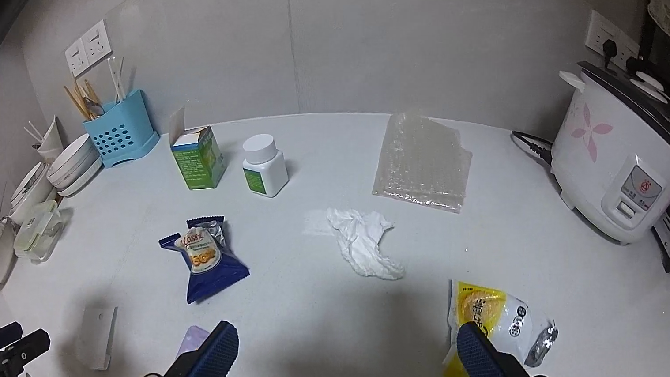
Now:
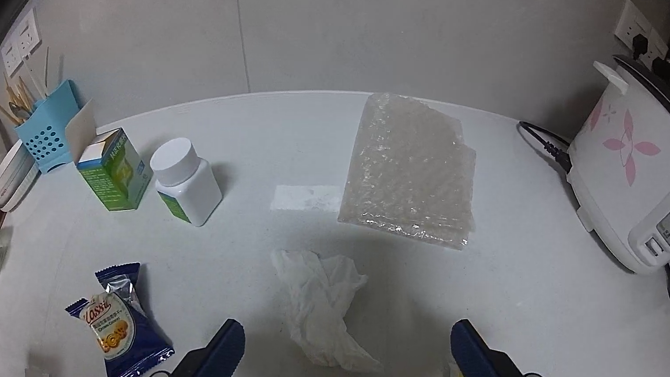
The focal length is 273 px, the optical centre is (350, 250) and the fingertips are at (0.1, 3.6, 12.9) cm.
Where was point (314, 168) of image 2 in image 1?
[353, 162]
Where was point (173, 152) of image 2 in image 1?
[259, 142]
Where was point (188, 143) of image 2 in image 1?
[271, 137]
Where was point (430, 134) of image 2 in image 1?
[435, 140]
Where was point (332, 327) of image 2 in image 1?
[369, 251]
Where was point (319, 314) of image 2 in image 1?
[361, 242]
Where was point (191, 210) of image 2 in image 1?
[269, 183]
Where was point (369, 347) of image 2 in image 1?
[396, 260]
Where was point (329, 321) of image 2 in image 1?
[367, 248]
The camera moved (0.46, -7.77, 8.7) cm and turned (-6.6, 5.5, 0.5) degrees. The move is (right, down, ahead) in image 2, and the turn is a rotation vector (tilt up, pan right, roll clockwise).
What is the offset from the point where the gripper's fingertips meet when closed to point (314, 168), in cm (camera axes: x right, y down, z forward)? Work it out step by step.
In image 1: (353, 162)
Lens distortion: small
Corrected for the turn = (353, 162) rotated by (6.6, -5.5, -0.5) degrees = (325, 125)
Parallax in y = 125 − 168 = -43 px
Pixels from centre = 125 − 250 = -125 px
Depth = (focal length × move down − pixels from centre × move ahead) / parallax = (273 × (-7.77) − (-125) × 8.7) / (-43) = (-2121.21 − (-1087.5)) / (-43) = -1033.71 / (-43) = 24.0 cm
Right of the camera ≈ -3.3 cm
Down from the camera ≈ -7.5 cm
From the fingertips = (right, down, depth) − fingertips = (-3.3, -7.5, 24.0) − (0.1, 3.6, 12.9) = (-3.4, -11.1, 11.1) cm
If I closed now, would that point be between the fingertips? no
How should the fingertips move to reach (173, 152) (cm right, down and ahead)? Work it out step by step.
In image 1: (259, 142)
Lens distortion: large, but it has little effect on this depth
Corrected for the turn = (259, 142) rotated by (6.6, -5.5, -0.5) degrees = (221, 99)
Parallax in y = 99 − 152 = -53 px
Pixels from centre = 99 − 250 = -151 px
Depth = (focal length × move down − pixels from centre × move ahead) / parallax = (273 × (-7.77) − (-151) × 8.7) / (-53) = (-2121.21 − (-1313.7)) / (-53) = -807.51 / (-53) = 15.2 cm
Right of the camera ≈ -12.3 cm
Down from the camera ≈ -6.8 cm
From the fingertips = (right, down, depth) − fingertips = (-12.3, -6.8, 15.2) − (0.1, 3.6, 12.9) = (-12.4, -10.4, 2.3) cm
If I closed now, would that point be between the fingertips? no
